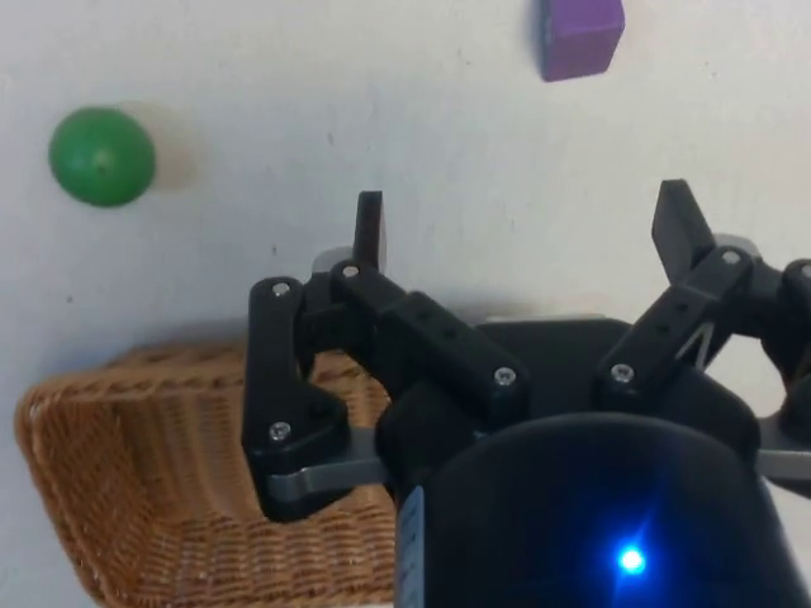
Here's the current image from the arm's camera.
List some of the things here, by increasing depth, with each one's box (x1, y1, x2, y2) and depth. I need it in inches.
- purple block: [542, 0, 625, 81], 12.4 in
- green ball: [49, 108, 156, 208], 13.0 in
- brown wicker basket: [15, 345, 394, 608], 18.6 in

